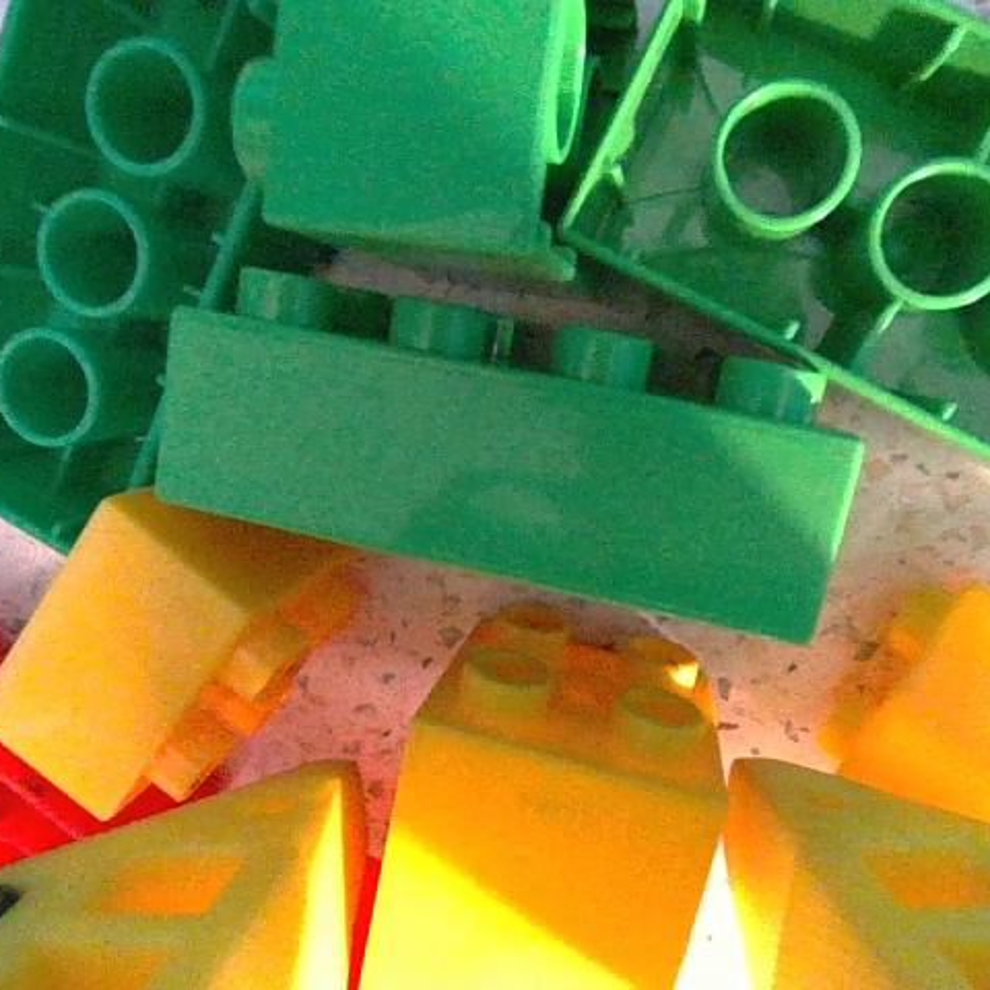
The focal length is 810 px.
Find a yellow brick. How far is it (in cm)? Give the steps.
Position in the image: (551, 712)
Endpoints: (398, 788), (717, 855)
Size in the image = √((717 - 398)² + (855 - 788)²) = 326 px
Physical size ≈ 2.9 cm
Depth = focal length × physical size / size in the image = 810 × 2.9 / 326 = 7.2 cm
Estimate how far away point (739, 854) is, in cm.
8.9
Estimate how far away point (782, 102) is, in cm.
7.5
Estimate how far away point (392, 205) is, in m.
0.053
